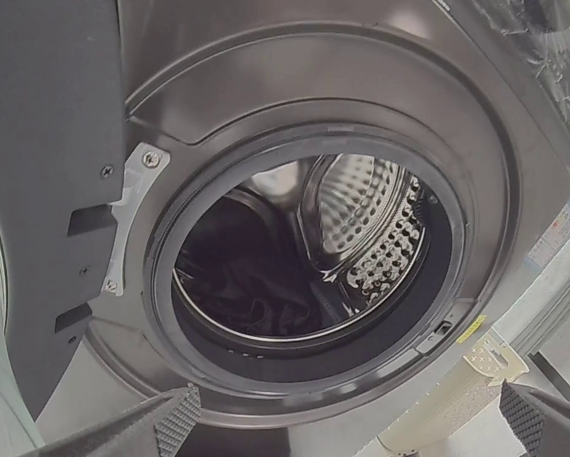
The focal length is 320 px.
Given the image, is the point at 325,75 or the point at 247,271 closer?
the point at 325,75

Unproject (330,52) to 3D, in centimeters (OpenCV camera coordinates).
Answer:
(2.6, -11.4, 19.2)

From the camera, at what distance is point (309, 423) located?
42.2 cm

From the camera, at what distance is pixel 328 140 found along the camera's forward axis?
21.9cm

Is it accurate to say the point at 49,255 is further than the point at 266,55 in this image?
No

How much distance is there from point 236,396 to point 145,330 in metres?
0.156

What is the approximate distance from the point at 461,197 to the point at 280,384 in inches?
11.47

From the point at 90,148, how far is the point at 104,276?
0.098 m

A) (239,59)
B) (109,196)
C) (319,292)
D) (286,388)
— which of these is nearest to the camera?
(109,196)

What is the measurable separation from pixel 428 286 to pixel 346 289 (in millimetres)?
286

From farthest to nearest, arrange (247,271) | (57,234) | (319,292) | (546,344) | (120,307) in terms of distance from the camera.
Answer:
(546,344) > (319,292) > (247,271) > (120,307) > (57,234)

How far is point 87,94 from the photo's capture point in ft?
0.368

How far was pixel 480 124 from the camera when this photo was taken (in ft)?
0.768

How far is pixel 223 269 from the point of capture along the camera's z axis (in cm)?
51.2

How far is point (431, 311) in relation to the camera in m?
0.349

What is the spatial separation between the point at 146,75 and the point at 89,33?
0.083m

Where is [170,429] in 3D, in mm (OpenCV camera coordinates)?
(-35, 58, 84)

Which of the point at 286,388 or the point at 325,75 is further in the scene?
the point at 286,388

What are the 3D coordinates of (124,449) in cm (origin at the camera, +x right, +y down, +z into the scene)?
(-3.9, 5.1, 6.4)

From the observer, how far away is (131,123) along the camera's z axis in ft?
0.641

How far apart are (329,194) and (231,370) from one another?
0.356 metres

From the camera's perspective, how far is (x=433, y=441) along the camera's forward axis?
722mm

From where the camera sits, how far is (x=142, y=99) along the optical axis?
0.186 metres
